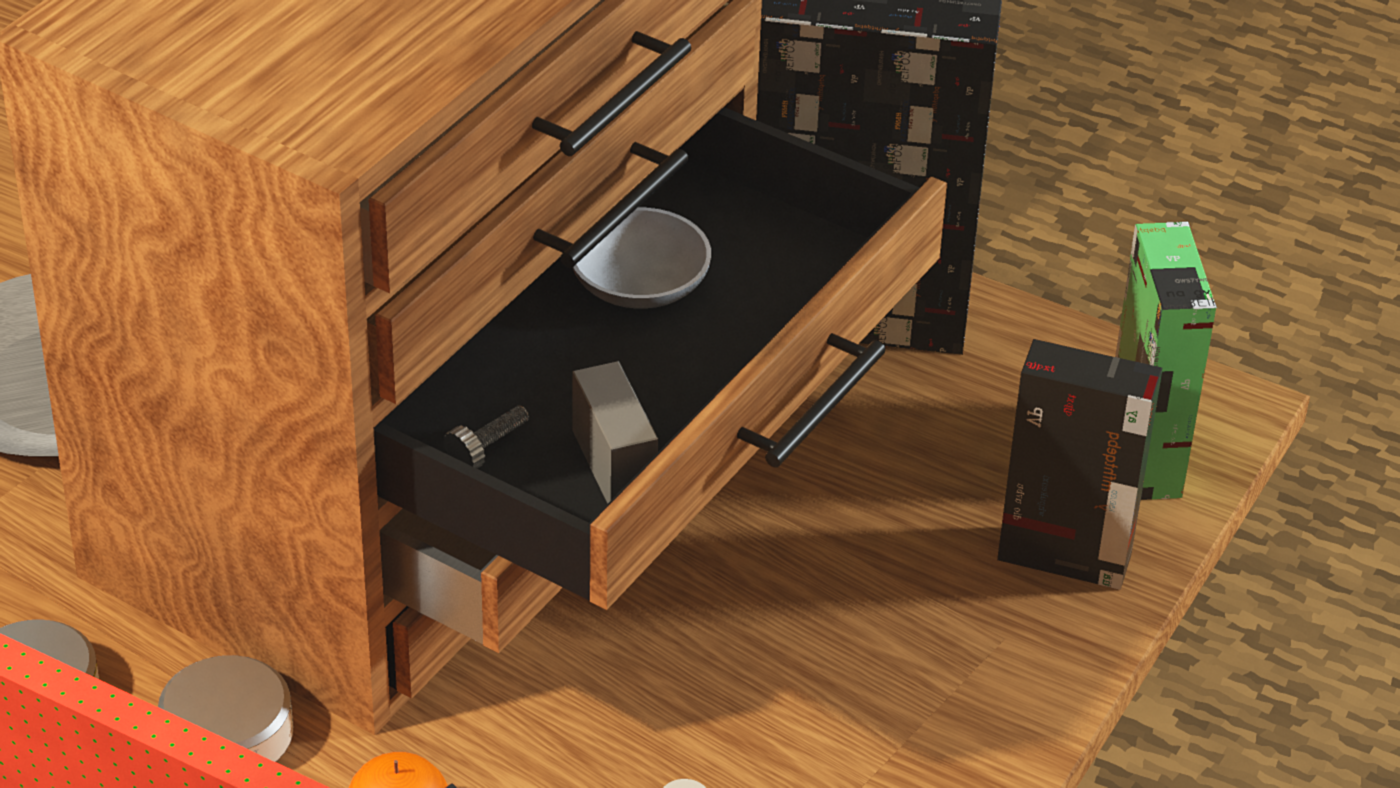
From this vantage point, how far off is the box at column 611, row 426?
~1.91m
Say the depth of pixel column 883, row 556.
~2.18m
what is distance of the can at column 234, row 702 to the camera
~2.02m
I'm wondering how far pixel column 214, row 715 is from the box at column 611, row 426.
~0.33m
